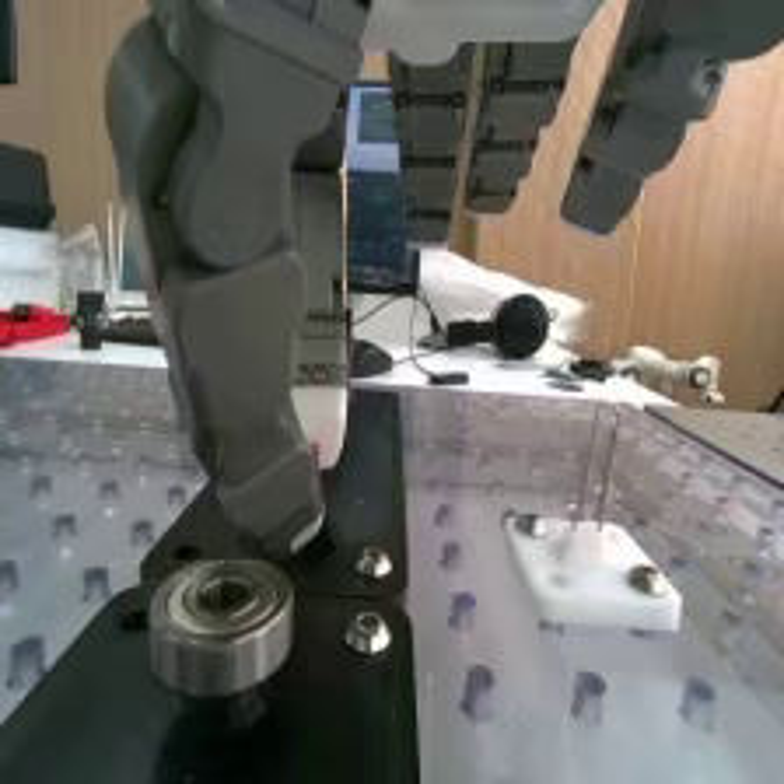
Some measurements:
Where in 3D space is the metal roller, relative to the camera? Use the camera axes x right, y down, z forward and give the answer in millimetres.
Answer:
(-29, 29, 78)
